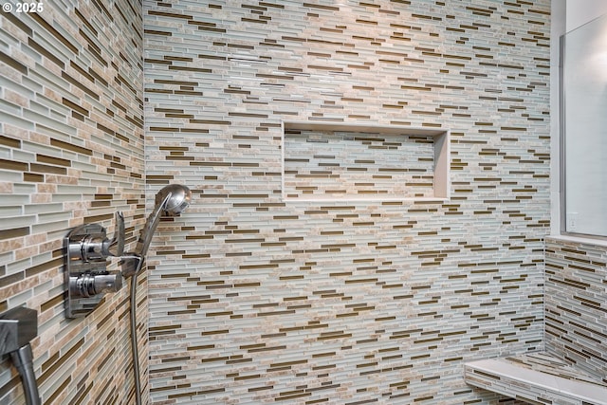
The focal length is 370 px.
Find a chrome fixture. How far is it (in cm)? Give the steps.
Location: (91, 266)
Opposite edges: (77, 317), (116, 212)
Size in pixels = √((116 - 77)² + (317 - 212)²) = 112 px
Real size ≈ 19.3 cm
Depth = focal length × real size / size in pixels = 370 × 19.3 / 112 = 63.8 cm
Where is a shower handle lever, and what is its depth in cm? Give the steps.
Location: (116, 240)
Opposite edges: (110, 255), (121, 212)
Size in pixels = √((121 - 110)² + (255 - 212)²) = 44 px
Real size ≈ 8.2 cm
Depth = focal length × real size / size in pixels = 370 × 8.2 / 44 = 69.0 cm
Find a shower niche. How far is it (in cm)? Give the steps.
Location: (363, 161)
Opposite edges: (282, 161), (449, 165)
Size in pixels = √((449 - 282)² + (165 - 161)²) = 167 px
Real size ≈ 56.0 cm
Depth = focal length × real size / size in pixels = 370 × 56.0 / 167 = 124.1 cm
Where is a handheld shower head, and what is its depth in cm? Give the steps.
Location: (162, 206)
Opposite edges: (123, 275), (181, 185)
Size in pixels = √((181 - 123)² + (275 - 185)²) = 107 px
Real size ≈ 26.4 cm
Depth = focal length × real size / size in pixels = 370 × 26.4 / 107 = 91.3 cm
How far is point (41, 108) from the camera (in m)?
0.577
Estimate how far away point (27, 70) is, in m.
0.550
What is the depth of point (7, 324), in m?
0.466
